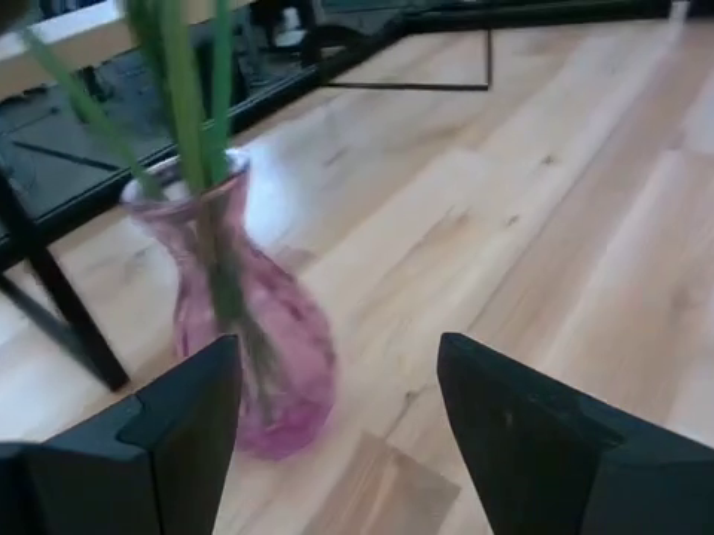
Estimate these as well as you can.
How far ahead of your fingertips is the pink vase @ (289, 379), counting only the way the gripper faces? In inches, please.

Around 1.5 in forward.

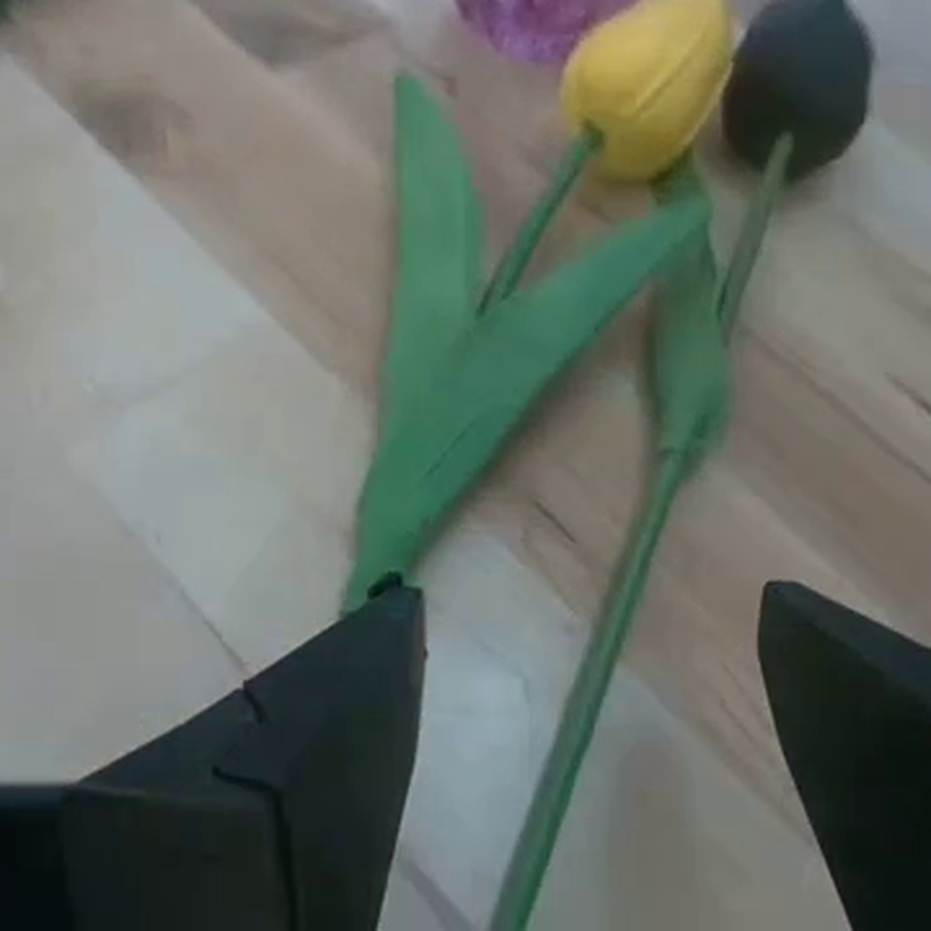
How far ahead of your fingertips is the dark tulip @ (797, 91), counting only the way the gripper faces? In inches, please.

Around 4.6 in forward.

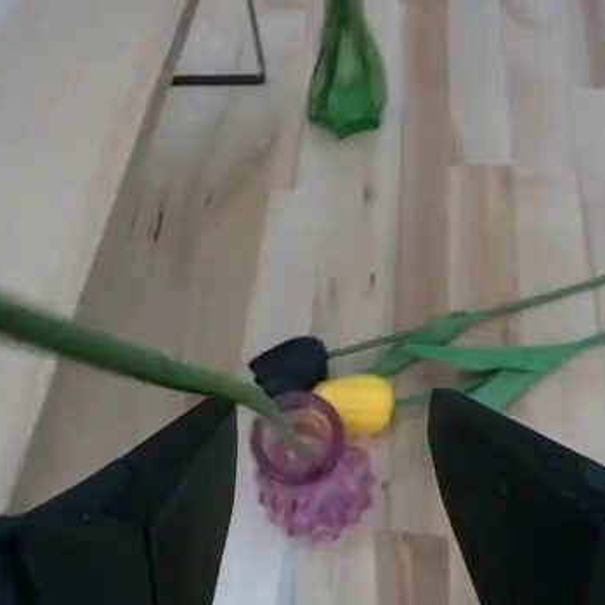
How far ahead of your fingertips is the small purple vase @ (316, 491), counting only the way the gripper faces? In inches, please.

Around 4.6 in forward.

